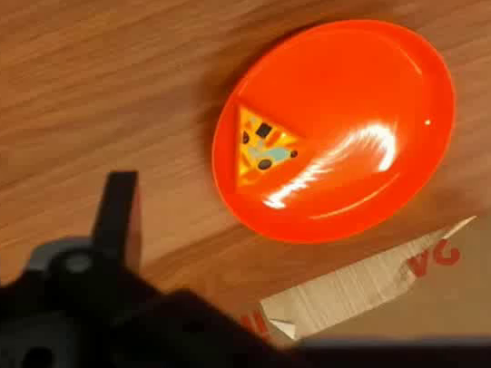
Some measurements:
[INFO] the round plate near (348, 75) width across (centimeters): 19.0
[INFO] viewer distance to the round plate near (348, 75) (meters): 0.486
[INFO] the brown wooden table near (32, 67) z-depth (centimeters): 42.9
